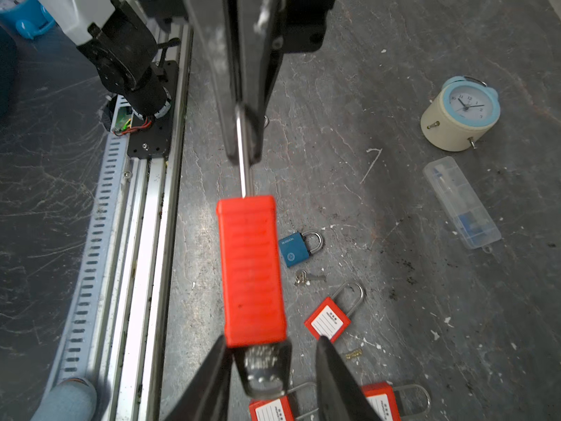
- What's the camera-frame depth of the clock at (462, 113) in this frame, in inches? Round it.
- 14 in
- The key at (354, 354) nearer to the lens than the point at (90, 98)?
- yes
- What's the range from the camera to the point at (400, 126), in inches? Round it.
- 16 in
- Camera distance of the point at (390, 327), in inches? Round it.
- 12 in
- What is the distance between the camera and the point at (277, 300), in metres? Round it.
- 0.08 m
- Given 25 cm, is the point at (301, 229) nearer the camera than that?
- no
